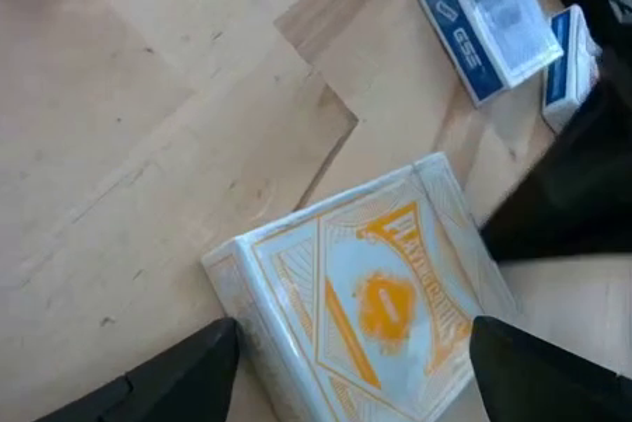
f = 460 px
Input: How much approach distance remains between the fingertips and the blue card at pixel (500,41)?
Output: Roughly 12.1 cm.
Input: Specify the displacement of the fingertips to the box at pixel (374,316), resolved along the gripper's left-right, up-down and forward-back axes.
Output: Right 0.5 cm, up 0.2 cm, forward 0.6 cm.
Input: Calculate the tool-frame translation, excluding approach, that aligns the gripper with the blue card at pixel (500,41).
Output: Right 7.1 cm, up 7.6 cm.
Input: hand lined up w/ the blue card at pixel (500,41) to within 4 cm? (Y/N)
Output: N.
